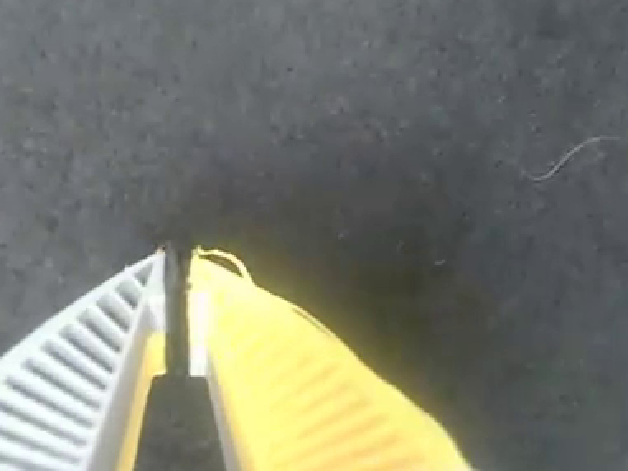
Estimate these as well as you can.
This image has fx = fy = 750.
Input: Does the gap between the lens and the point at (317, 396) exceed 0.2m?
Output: nope
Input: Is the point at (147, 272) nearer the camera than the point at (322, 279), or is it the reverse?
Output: The point at (147, 272) is closer to the camera.
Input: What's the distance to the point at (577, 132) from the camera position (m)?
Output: I'd say 0.160m.
